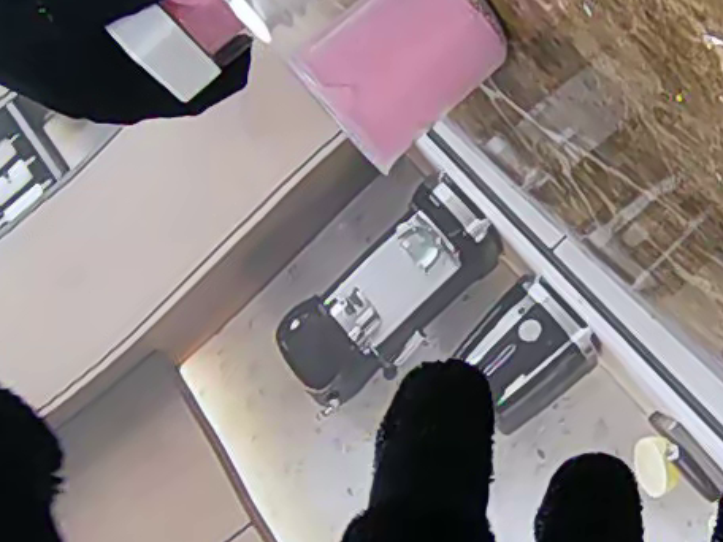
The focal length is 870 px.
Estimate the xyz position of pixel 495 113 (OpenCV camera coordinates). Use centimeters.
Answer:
(8.0, -9.0, 50.7)

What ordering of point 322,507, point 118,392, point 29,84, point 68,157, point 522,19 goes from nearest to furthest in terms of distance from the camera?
point 522,19
point 29,84
point 322,507
point 118,392
point 68,157

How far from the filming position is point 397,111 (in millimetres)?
379

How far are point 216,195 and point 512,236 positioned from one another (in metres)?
0.330

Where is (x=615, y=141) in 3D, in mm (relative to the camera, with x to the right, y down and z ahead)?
(106, -53, 352)

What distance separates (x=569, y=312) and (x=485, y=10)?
1.266ft

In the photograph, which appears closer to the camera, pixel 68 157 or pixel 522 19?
pixel 522 19

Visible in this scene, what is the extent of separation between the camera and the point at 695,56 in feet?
0.768

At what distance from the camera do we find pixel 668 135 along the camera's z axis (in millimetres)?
294

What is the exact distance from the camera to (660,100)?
0.279m

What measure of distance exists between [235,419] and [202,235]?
0.640 ft

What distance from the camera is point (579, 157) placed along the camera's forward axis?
419 mm

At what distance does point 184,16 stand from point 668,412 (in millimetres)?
423

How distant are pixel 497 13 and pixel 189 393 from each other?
1.989 ft

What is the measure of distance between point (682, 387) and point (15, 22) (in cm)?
48.0

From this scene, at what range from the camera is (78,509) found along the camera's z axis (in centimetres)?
86.2

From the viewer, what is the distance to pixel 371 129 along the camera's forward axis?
380 mm

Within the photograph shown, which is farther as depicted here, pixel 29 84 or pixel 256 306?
pixel 256 306

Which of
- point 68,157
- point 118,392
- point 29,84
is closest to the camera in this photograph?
point 29,84

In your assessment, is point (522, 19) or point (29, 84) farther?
point (29, 84)

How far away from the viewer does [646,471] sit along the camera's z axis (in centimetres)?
62.4

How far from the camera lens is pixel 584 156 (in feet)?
1.337

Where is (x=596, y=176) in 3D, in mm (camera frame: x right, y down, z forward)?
(117, -47, 420)
